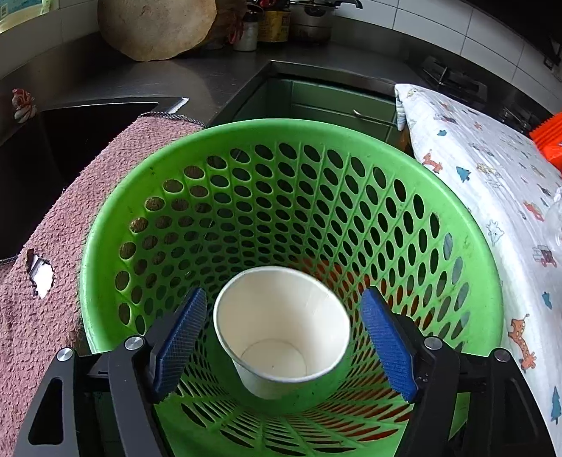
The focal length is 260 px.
Between the surface at column 145, row 144 and the surface at column 64, row 205, the one more in the foreground is the surface at column 64, row 205.
Between the surface at column 200, row 50 and the surface at column 290, row 23, the one more in the foreground is the surface at column 200, row 50.
Between the surface at column 258, row 329 and the surface at column 218, row 5, the one more in the foreground is the surface at column 258, row 329.
The camera sees the surface at column 238, row 194 at a depth of 10.3 in.
A string stretched from the surface at column 218, row 5 to the surface at column 290, row 23 would measure 14.8 in.
